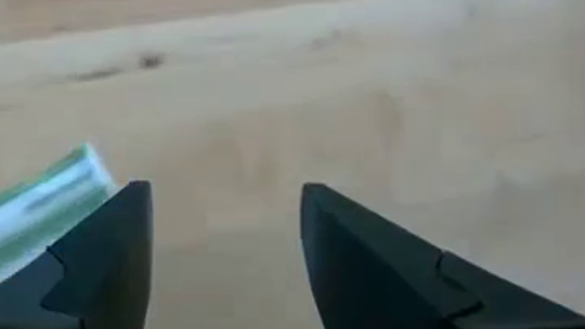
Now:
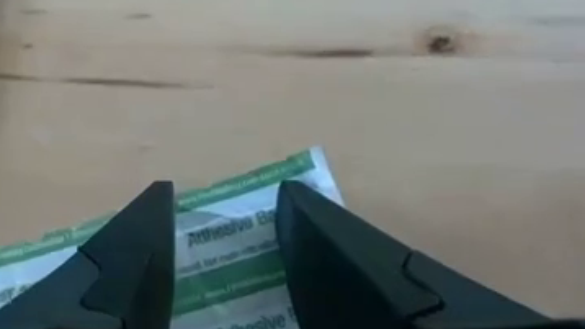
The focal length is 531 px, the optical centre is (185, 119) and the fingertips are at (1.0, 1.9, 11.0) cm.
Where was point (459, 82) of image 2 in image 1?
[161, 81]
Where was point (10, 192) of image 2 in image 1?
out of view
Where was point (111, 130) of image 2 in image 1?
out of view
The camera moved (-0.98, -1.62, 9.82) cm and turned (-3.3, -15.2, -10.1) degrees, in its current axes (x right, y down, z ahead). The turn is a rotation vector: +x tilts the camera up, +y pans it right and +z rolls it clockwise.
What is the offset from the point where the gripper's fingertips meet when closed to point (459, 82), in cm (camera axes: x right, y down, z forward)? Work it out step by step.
In image 1: (161, 81)
Lens distortion: small
Without the rotation = (161, 81) rotated by (3.3, 15.2, 10.1) degrees = (314, 58)
Shift in x = 314 - 459 = -145 px
Pixels from centre = 314 - 185 = 129 px
Depth = (focal length × move right - pixels from centre × move ahead) / shift = (531 × (-0.98) - 129 × 9.82) / (-145) = (-520.38 - 1266.78) / (-145) = -1787.16 / (-145) = 12.3 cm
Right of the camera = (x - centre x) × depth / focal length = (459 - 185) × 12.3 / 531 = 6.3 cm
Down from the camera = (y - centre y) × depth / focal length = (82 - 119) × 12.3 / 531 = -0.9 cm
Offset = (right, down, depth) - fingertips = (6.3, -0.9, 12.3) - (1.0, 1.9, 11.0) = (5.3, -2.8, 1.3) cm
Would closing now pinch that exact spot? no
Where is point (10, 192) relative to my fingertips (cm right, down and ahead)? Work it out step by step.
In image 1: out of view, so can't triangulate
Depth ≈ 12.9 cm
Right of the camera = (x - centre x) × depth / focal length = (10 - 185) × 12.9 / 531 = -4.3 cm
Down from the camera = (y - centre y) × depth / focal length = (192 - 119) × 12.9 / 531 = 1.8 cm
Offset = (right, down, depth) - fingertips = (-4.3, 1.8, 12.9) - (1.0, 1.9, 11.0) = (-5.3, -0.1, 1.9) cm
Would closing now pinch that exact spot? no
